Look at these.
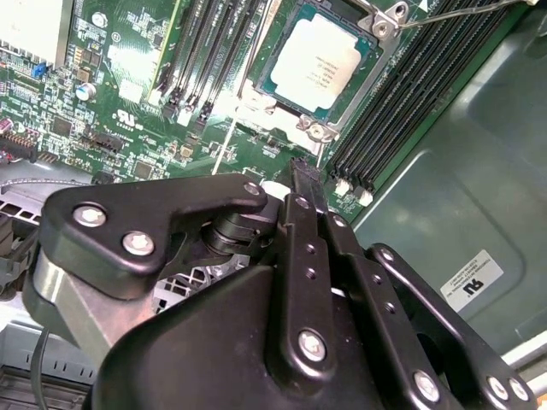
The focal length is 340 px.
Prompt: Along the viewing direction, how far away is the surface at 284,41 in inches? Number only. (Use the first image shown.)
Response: 7.6

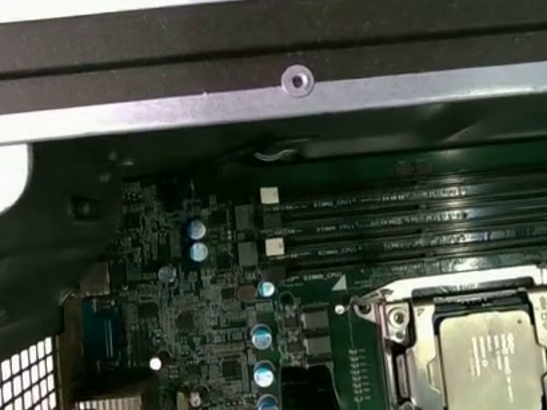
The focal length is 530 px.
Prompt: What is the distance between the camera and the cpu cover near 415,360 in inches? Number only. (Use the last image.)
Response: 8.7

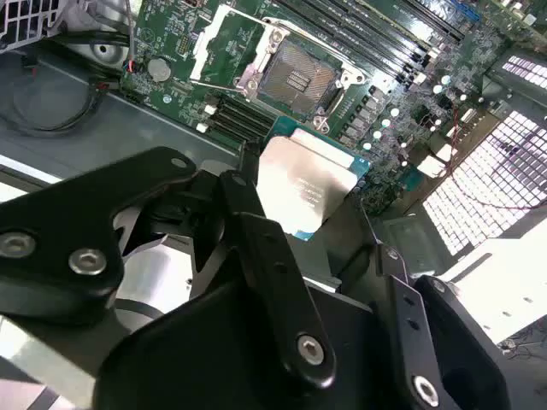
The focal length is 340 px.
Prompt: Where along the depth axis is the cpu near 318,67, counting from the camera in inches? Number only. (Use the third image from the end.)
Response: 7.8

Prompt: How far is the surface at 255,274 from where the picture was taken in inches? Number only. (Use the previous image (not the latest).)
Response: 8.9

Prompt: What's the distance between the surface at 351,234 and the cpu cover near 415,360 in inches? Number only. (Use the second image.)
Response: 2.2

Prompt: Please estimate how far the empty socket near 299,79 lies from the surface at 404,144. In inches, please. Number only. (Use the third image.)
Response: 4.9

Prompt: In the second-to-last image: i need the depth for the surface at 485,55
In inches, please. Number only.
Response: 3.2

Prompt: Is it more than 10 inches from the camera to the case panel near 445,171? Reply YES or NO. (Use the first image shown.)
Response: NO

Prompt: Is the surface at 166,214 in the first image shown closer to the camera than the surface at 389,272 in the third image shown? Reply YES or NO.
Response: YES

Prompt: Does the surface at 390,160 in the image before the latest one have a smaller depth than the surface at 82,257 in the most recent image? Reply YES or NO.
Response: NO

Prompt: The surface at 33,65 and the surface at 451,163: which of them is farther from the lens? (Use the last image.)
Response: surface at 451,163

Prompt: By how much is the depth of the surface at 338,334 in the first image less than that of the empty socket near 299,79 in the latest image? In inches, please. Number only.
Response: 8.8

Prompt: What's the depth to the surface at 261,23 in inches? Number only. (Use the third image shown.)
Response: 10.8

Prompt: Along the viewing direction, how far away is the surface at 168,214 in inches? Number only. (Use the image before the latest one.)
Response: 8.9

